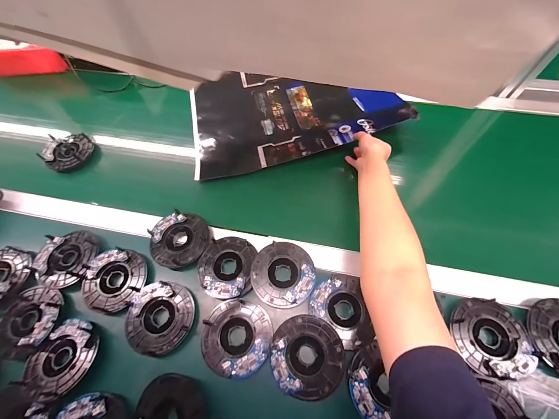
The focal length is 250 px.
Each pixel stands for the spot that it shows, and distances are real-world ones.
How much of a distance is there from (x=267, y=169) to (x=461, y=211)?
0.66 m

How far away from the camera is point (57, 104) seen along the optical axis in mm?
871

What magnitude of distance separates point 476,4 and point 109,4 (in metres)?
0.42

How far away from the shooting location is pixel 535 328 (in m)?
0.35

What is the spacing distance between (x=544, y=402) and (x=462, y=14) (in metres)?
0.49

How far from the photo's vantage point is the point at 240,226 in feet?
1.73

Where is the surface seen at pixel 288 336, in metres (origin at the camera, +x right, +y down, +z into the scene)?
(0.013, 0.185, 0.364)

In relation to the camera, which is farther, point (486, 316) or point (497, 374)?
point (486, 316)

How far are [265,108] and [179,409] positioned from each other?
590 millimetres

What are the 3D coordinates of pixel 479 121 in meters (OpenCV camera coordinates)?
(0.545, -0.238, 0.679)

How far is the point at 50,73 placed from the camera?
2.435ft

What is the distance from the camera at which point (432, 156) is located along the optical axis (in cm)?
88.2

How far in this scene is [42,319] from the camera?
0.38 metres

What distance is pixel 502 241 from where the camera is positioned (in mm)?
680

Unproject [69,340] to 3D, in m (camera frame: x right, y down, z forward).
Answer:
(-0.321, 0.200, 0.381)

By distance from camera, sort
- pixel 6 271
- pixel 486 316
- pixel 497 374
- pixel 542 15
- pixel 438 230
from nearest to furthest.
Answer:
pixel 542 15
pixel 497 374
pixel 486 316
pixel 6 271
pixel 438 230

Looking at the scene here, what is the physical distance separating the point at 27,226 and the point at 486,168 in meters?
1.13

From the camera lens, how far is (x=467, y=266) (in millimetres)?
748

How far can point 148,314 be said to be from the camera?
389 mm

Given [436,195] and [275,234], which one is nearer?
[275,234]

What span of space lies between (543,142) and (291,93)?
0.64m

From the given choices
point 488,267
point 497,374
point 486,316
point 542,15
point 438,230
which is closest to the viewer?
point 542,15
